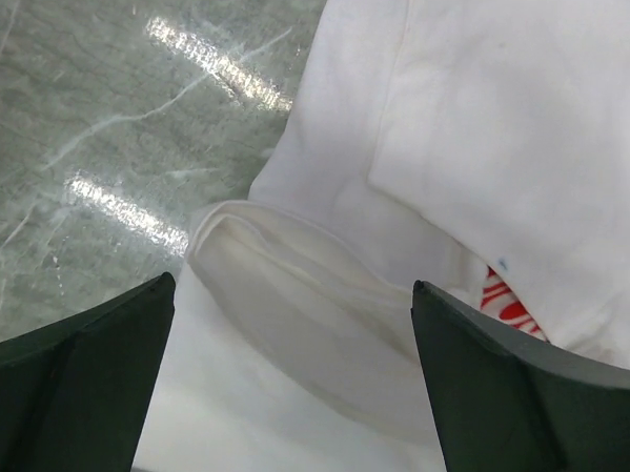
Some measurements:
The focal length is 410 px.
Q1. Figure out whether point [88, 424] or the doubled cloth near [321, 331] is nearer the camera.
A1. point [88, 424]

Q2. Let me know the depth of point [309, 180]. Give it in millimeters.
A2. approx. 200 mm

Q3. Which has more distance from the camera: point [560, 378] or point [177, 405]?
A3. point [177, 405]

Q4. Range to point [142, 463]? Give it in millimeters.
A4. approx. 230 mm

Q5. What's the camera's distance to point [60, 59]? Give it in millimeters.
A5. approx. 180 mm

Q6. Please determine how far apart the doubled cloth near [321, 331] and point [88, 424] are. Give it in millimeters.
A6. approx. 130 mm

Q7. From the camera, how far is point [324, 342]? Give it in millimeters.
A7. approx. 211 mm

